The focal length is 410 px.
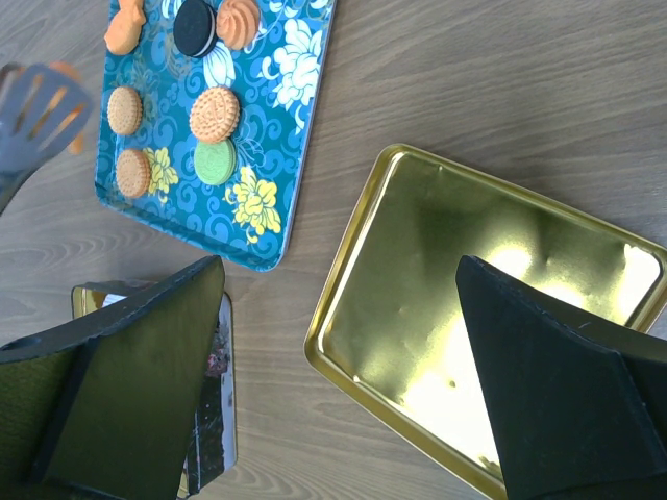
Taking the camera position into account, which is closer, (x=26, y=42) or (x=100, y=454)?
(x=100, y=454)

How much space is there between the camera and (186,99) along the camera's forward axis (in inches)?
14.49

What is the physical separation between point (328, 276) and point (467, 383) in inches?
4.66

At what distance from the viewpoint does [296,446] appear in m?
0.339

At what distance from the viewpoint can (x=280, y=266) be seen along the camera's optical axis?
13.07 inches

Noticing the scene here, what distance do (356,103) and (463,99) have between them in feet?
0.244

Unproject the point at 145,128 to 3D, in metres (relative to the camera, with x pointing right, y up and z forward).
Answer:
(-0.192, 0.123, 0.402)

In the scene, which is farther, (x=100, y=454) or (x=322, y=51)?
(x=322, y=51)

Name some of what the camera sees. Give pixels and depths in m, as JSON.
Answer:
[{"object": "gold lid", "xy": [417, 281], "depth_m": 0.272}, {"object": "tray", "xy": [281, 135], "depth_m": 0.316}]

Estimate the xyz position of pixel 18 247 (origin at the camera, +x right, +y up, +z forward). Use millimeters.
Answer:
(-461, 7, 580)

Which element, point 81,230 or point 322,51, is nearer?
point 322,51

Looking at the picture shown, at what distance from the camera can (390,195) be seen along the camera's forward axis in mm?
277

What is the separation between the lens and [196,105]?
1.115 feet

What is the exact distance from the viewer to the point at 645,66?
0.202 metres

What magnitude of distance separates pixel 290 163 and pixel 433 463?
0.239 meters

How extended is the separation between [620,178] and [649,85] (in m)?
0.046

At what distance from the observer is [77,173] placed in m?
0.482

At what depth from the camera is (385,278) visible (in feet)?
0.930
